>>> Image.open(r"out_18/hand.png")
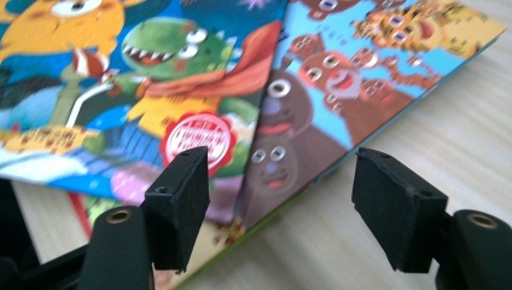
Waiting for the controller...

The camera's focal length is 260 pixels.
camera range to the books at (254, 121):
13.5 centimetres.
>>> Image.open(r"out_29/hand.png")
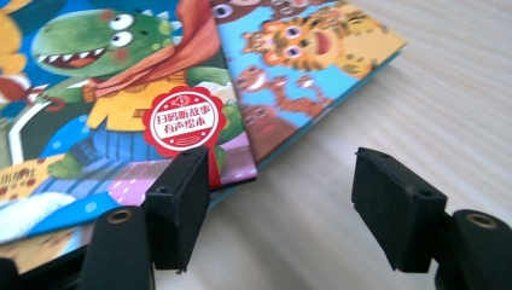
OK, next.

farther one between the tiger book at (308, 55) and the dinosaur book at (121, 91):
The tiger book.
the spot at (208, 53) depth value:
13.2 centimetres.
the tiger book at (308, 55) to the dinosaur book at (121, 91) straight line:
9.7 centimetres.
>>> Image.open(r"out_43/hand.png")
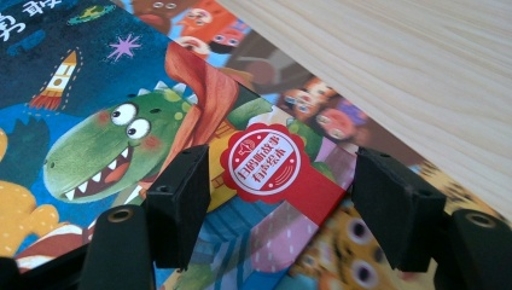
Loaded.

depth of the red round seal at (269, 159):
10.2 centimetres.
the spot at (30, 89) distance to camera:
13.4 centimetres.
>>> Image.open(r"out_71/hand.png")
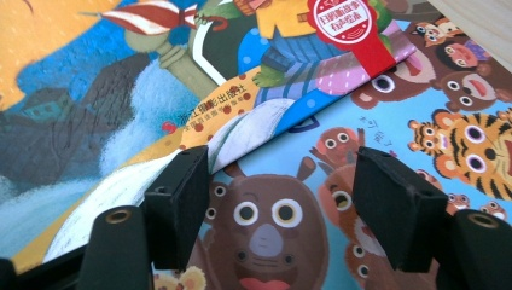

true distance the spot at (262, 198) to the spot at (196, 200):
3.4 centimetres.
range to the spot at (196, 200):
7.9 centimetres.
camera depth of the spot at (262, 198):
10.6 centimetres.
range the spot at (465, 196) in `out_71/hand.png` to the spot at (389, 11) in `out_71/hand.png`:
11.2 centimetres.
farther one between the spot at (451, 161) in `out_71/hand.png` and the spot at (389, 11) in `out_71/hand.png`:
The spot at (389, 11) in `out_71/hand.png`.
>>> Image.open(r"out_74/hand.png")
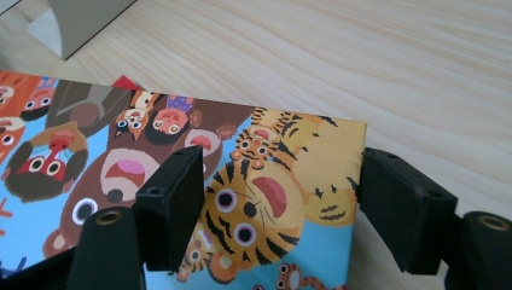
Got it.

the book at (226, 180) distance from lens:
9.5 centimetres.
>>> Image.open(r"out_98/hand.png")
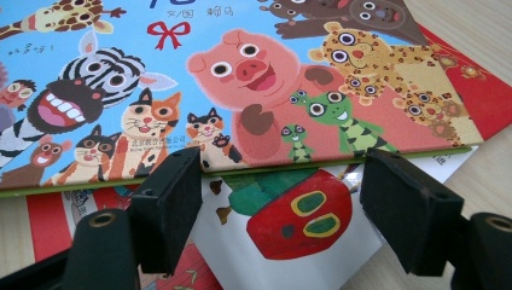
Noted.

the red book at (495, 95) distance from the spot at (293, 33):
11.6 centimetres.
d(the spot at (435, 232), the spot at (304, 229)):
4.5 centimetres.
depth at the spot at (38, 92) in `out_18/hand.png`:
15.5 centimetres.
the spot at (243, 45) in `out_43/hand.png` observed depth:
15.5 centimetres.
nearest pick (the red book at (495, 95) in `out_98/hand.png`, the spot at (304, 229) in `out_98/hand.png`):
The spot at (304, 229) in `out_98/hand.png`.
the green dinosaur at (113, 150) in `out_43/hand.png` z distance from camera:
10.7 centimetres.
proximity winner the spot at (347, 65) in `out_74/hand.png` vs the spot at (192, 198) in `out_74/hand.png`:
The spot at (192, 198) in `out_74/hand.png`.
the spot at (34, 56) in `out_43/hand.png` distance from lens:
15.5 centimetres.
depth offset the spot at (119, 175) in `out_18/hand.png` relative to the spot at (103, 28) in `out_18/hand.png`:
-6.9 centimetres.
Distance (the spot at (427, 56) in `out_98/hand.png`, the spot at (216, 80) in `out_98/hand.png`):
10.0 centimetres.
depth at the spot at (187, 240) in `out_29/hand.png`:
7.2 centimetres.
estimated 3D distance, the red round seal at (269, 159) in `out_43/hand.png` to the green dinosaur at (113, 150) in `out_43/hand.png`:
6.4 centimetres.
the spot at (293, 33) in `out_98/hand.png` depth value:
13.0 centimetres.
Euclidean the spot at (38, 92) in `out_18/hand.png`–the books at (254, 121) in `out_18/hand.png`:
13.2 centimetres.
